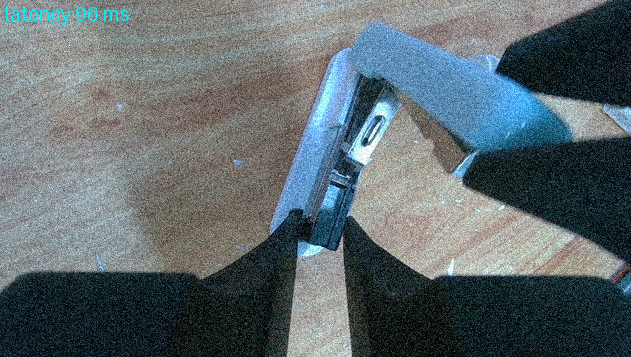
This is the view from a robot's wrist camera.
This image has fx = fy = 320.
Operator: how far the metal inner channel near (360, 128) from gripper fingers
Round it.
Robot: ~5 centimeters
